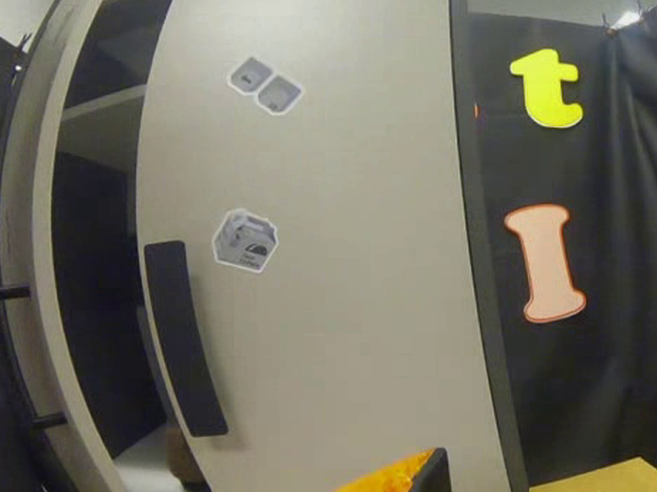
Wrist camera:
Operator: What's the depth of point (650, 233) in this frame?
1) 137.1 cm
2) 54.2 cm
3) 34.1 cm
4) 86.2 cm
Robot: 4)
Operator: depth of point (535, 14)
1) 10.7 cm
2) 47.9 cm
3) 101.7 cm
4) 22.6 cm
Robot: 3)
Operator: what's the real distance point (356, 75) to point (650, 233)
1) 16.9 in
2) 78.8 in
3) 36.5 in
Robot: 3)
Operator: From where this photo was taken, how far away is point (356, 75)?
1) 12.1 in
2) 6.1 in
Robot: 1)
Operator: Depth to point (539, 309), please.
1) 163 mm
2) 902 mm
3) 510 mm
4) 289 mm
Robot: 2)
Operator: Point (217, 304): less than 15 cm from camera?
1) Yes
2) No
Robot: 2)
